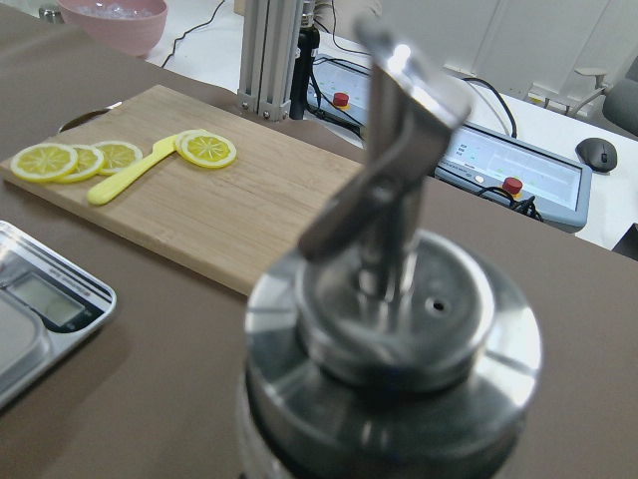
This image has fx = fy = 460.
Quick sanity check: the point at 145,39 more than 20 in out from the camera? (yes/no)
Yes
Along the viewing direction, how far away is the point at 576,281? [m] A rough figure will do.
0.48 m
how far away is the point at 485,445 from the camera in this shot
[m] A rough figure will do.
0.12 m
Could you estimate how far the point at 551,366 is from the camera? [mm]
394 mm
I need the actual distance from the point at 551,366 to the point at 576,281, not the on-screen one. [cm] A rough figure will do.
13 cm
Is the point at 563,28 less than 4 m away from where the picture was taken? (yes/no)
Yes
